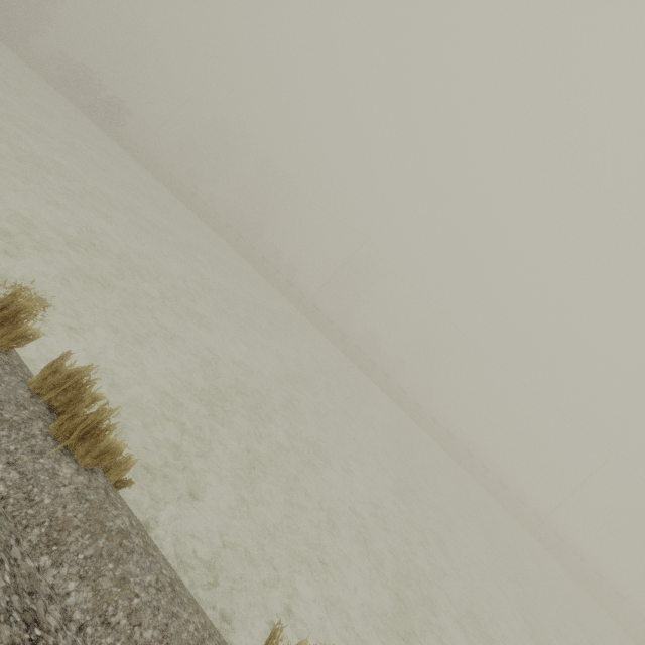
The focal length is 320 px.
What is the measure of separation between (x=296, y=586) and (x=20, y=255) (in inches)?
318

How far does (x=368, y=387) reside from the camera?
1030 inches

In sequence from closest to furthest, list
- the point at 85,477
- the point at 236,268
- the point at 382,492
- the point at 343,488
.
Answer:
the point at 85,477
the point at 343,488
the point at 382,492
the point at 236,268

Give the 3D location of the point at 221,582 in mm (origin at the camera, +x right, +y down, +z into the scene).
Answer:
(-1311, 3360, 4176)

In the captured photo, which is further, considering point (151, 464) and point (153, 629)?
point (151, 464)

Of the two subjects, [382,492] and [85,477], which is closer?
[85,477]

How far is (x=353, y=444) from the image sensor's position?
12.4 m

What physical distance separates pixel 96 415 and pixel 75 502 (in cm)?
67

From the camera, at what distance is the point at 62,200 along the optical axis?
34.8 ft

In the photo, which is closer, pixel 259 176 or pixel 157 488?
pixel 157 488

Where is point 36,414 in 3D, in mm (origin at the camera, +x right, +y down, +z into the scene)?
(-2561, 827, 2891)

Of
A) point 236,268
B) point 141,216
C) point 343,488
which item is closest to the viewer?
point 343,488

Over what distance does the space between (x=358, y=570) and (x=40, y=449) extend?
20.6 ft

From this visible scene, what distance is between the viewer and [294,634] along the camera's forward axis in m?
4.35

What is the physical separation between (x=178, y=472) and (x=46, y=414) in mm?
2574

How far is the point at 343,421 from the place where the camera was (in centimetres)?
1378

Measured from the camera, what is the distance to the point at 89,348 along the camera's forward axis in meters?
5.86

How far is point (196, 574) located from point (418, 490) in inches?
471

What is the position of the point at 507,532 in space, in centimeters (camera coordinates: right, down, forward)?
(1162, 1320, 2027)

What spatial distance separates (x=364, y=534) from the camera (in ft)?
25.5

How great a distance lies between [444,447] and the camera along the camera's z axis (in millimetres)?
27141

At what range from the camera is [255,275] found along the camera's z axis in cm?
2900
